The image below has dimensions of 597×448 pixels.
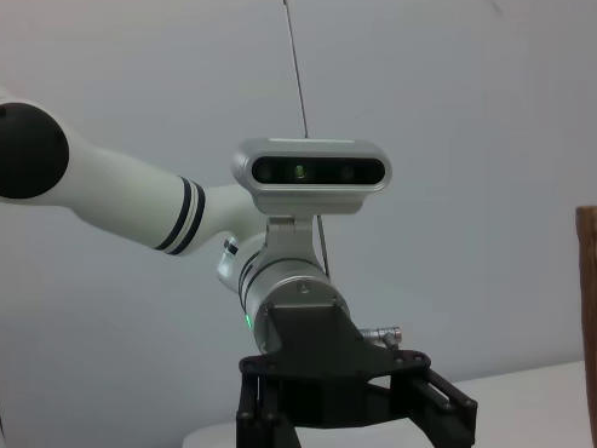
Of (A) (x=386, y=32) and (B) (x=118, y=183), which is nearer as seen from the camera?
(B) (x=118, y=183)

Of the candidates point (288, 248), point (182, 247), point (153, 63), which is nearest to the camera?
point (288, 248)

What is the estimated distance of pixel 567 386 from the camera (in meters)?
0.79

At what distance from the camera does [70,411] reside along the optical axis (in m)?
0.85

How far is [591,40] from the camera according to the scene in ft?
2.84

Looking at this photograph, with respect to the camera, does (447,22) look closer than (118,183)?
No

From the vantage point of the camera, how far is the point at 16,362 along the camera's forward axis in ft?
2.75

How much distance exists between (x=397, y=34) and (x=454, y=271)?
0.28m

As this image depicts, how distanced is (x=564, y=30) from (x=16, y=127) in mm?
655

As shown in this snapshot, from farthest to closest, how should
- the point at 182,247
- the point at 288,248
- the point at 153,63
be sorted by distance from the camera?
the point at 153,63 > the point at 182,247 > the point at 288,248

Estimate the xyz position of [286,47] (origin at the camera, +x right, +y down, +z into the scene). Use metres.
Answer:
(-0.014, -0.198, 0.824)

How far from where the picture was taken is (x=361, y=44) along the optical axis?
834 mm

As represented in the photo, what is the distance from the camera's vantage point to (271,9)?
0.82 meters

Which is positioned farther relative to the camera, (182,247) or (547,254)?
(547,254)

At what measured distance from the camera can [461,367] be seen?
2.863 ft

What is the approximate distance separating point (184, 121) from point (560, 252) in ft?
1.52

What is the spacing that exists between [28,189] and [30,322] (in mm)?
423

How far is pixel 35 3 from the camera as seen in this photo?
79.1 cm

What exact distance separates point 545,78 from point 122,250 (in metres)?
0.53

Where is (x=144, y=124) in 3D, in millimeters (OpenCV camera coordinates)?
(-171, -111, 812)

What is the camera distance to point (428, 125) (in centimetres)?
85.0

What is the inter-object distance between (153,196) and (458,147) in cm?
44.8

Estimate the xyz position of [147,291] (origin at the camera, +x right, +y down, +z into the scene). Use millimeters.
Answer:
(-175, 78, 848)
